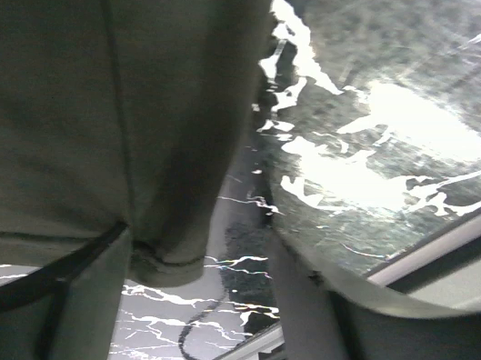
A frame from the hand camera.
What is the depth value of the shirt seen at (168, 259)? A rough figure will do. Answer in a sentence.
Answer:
Looking through the camera, the shirt seen at (168, 259) is about 150 mm away.
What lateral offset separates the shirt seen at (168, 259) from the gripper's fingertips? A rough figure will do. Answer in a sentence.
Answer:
Measured left/right from the fingertips, the shirt seen at (168, 259) sits 12 mm to the left.
